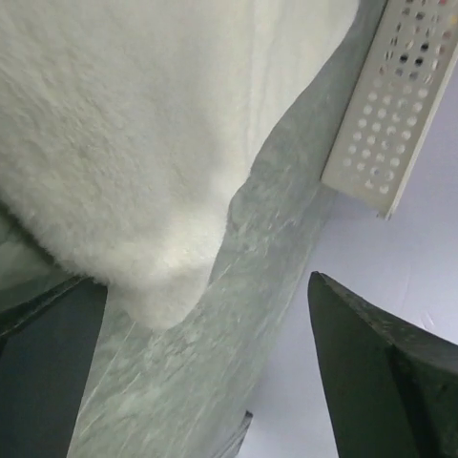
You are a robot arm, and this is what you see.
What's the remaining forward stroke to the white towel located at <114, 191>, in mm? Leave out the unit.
18

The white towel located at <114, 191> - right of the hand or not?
nope

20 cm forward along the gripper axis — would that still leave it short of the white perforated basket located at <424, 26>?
yep

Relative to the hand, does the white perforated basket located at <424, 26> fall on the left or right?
right

